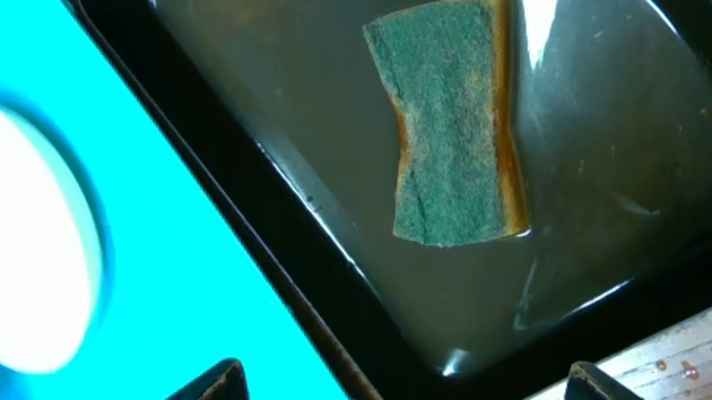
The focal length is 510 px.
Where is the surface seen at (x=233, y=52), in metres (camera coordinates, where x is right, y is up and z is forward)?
(-0.058, 0.072, 0.255)

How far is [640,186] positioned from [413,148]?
9.0cm

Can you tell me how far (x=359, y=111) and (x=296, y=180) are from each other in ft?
0.164

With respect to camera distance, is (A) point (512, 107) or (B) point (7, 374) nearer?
(A) point (512, 107)

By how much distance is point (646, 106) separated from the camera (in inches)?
7.14

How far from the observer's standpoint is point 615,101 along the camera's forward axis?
186mm

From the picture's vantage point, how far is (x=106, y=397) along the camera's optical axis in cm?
38.0

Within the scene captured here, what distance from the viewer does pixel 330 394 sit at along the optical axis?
0.945 feet

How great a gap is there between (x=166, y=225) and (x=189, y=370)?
0.315 feet

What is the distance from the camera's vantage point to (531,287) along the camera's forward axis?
0.218 metres

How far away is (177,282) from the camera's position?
318 millimetres

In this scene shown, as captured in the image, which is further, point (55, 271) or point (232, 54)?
point (55, 271)

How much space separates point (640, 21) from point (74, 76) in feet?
0.977

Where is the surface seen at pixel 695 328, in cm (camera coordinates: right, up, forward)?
(14.0, -5.3, 19.6)

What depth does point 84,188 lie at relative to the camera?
33.2 centimetres

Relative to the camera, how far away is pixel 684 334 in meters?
0.199

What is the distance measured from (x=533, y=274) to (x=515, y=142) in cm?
5.9

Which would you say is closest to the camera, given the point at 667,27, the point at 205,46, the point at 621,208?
the point at 667,27

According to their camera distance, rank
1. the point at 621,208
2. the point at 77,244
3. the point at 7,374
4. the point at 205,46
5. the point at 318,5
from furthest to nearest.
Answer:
the point at 7,374
the point at 77,244
the point at 205,46
the point at 318,5
the point at 621,208

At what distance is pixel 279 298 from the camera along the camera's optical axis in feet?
0.902

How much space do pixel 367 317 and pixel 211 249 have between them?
10.5 centimetres

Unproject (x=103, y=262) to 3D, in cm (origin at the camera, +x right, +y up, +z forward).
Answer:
(-16.1, -4.0, 34.3)

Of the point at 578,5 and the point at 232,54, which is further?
the point at 232,54
